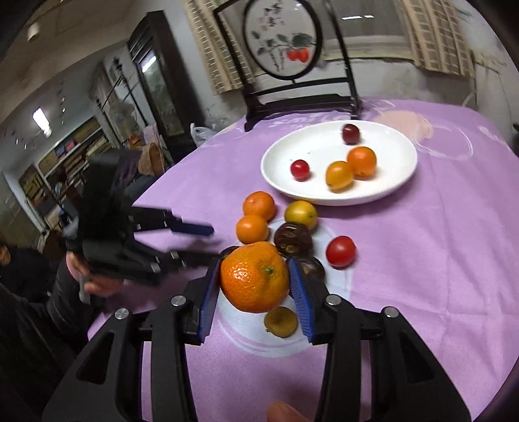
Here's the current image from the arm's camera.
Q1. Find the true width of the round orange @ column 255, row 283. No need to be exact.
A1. Approximately 4 centimetres.

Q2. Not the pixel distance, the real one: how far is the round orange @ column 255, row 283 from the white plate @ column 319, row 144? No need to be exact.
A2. Approximately 34 centimetres.

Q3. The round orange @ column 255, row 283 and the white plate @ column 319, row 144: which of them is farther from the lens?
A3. The white plate.

